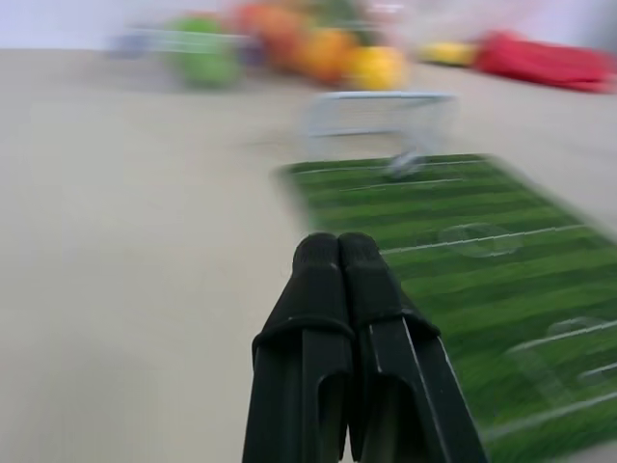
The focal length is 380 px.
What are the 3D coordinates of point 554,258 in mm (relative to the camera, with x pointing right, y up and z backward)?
(157, -16, -240)

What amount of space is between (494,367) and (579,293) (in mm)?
90

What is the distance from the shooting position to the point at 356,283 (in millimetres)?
73

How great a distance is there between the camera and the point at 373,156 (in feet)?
1.129

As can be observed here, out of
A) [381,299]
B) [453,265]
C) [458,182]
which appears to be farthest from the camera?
[458,182]

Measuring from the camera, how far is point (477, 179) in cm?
32.5

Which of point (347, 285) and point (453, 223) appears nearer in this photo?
point (347, 285)

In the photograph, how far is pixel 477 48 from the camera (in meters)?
0.734

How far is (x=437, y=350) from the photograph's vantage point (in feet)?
0.204

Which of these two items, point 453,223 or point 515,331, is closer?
point 515,331

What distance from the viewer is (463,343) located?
0.176m

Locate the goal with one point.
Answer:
[381,121]

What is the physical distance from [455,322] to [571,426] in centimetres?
5.9

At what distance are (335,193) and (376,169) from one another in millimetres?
59

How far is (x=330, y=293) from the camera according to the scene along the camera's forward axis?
0.068 metres

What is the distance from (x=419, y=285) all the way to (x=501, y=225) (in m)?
0.102

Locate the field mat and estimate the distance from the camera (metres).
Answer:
[462,260], 0.228 metres

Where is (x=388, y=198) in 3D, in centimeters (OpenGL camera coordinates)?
(6.0, 2.6, -28.6)

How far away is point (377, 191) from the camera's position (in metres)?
0.293
